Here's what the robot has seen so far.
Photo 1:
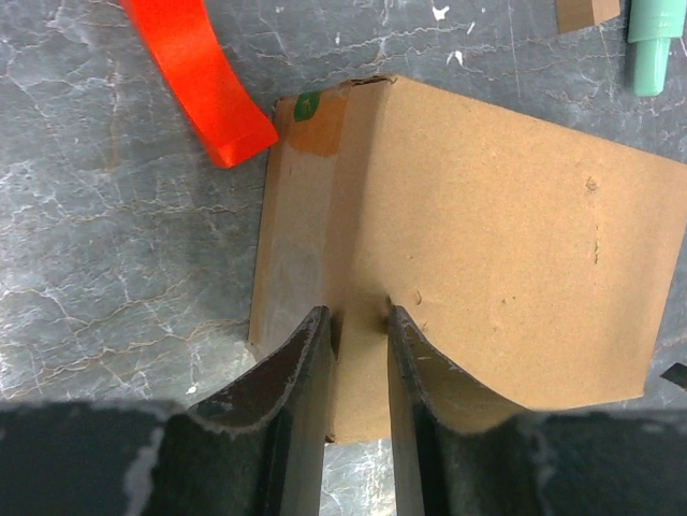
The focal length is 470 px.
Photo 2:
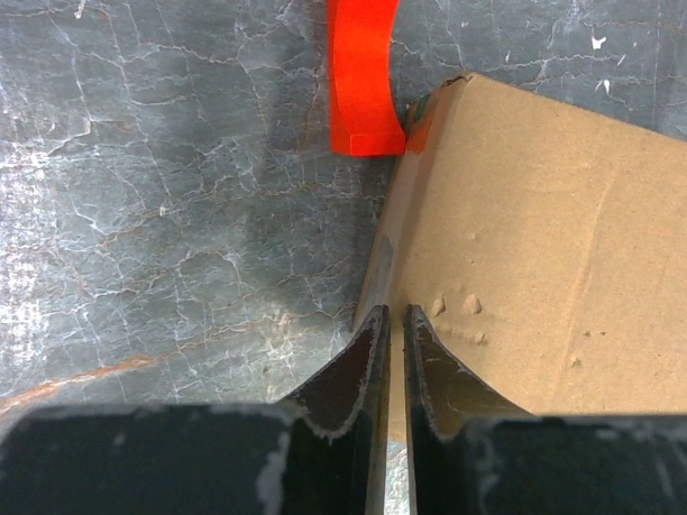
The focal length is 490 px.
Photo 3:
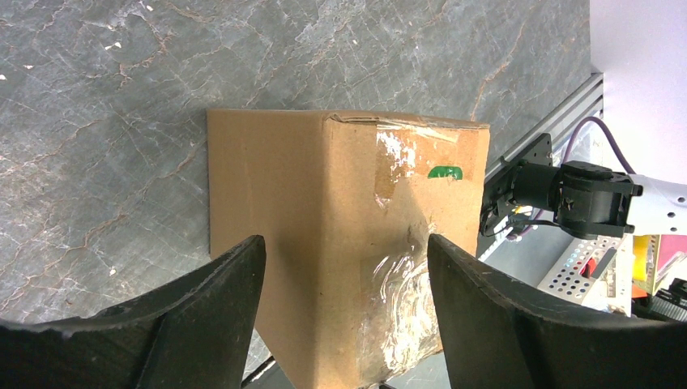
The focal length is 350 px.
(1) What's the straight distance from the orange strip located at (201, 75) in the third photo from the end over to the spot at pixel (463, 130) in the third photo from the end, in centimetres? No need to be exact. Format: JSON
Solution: {"value_cm": 11}
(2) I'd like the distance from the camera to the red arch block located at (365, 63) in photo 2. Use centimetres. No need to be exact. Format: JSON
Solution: {"value_cm": 19}
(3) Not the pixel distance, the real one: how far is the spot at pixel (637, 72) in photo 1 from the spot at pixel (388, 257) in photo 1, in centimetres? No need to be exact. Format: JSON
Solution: {"value_cm": 29}
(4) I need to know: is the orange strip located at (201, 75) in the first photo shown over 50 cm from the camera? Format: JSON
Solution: {"value": false}
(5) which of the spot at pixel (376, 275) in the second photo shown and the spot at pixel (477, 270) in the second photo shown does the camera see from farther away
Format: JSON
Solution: {"value": "spot at pixel (376, 275) in the second photo shown"}
